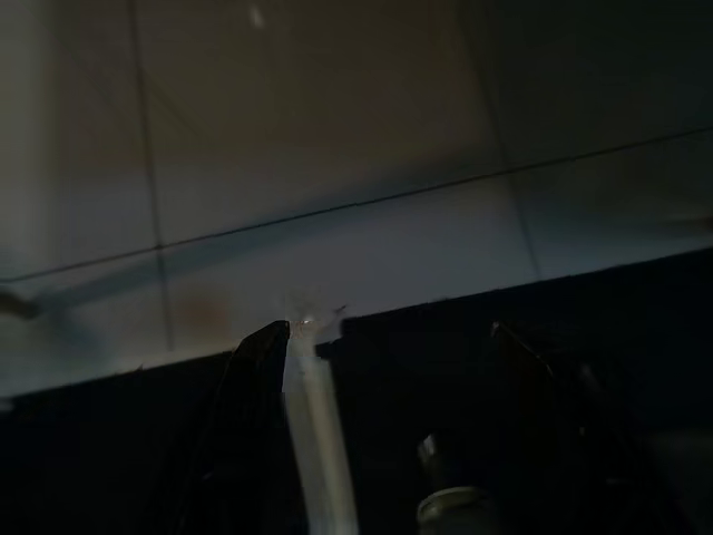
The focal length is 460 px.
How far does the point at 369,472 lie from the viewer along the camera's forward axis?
524mm

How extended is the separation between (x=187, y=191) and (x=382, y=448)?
0.416 m

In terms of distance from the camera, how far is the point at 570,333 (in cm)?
54.5

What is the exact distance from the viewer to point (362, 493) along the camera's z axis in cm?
52.0

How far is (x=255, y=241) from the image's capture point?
59.4 cm

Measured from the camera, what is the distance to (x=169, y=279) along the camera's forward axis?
23.25 inches

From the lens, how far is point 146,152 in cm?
63.0

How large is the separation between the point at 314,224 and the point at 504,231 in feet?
0.796

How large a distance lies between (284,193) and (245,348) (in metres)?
0.527

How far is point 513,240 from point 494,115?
17.4 centimetres

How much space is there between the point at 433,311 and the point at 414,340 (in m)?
0.043

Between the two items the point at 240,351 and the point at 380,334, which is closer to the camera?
the point at 240,351

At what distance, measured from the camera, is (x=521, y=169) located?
0.593 m

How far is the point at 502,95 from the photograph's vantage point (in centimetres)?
61.5

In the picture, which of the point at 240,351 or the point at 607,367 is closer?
the point at 240,351

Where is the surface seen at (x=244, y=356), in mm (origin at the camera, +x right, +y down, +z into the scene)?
(-24, 18, 93)

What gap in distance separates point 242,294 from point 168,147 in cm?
23.7

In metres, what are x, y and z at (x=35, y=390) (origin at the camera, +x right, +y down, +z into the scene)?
(-0.407, 0.155, 0.568)

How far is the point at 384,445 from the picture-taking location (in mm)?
529

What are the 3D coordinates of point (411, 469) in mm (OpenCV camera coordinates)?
(59, 233, 521)

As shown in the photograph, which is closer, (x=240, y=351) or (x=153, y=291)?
(x=240, y=351)
